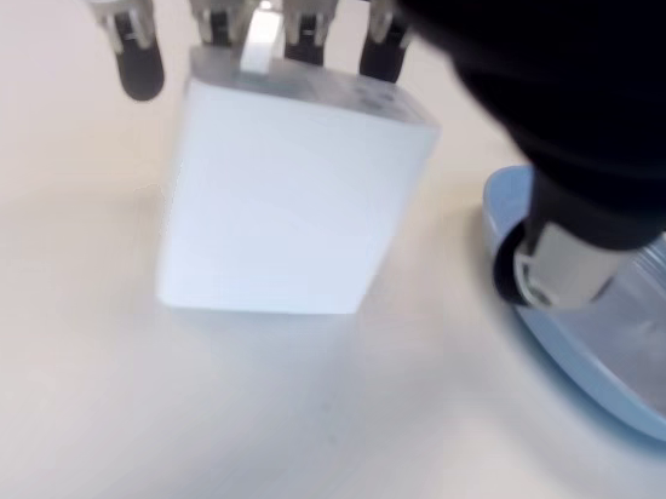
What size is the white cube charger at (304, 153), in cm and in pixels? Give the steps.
Physical size: about 6.5 cm
Edge pixels: (279, 312), (318, 67)
Apparent size = sqrt((318 - 279)^2 + (312 - 67)^2) = 248 px
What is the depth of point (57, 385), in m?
0.100
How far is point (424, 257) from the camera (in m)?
0.175
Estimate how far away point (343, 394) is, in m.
0.119
